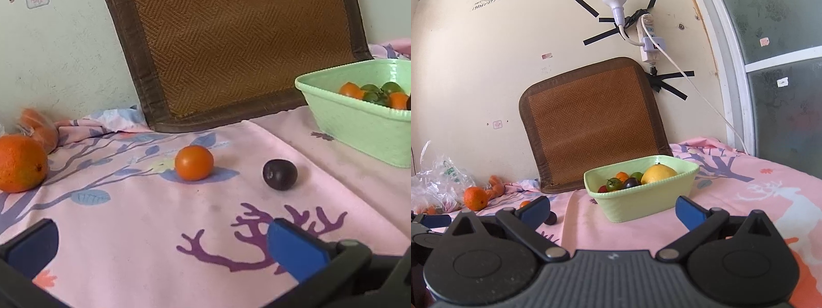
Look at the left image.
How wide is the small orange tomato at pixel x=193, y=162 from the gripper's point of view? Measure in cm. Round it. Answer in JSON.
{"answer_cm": 3}
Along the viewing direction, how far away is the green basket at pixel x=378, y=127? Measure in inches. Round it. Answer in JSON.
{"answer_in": 9}
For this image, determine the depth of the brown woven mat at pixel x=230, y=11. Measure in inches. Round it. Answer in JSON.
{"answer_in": 18}
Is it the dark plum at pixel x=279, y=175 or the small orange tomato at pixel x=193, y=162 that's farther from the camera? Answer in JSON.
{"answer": "small orange tomato"}
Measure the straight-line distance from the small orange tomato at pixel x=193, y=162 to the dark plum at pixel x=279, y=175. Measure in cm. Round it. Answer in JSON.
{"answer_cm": 7}
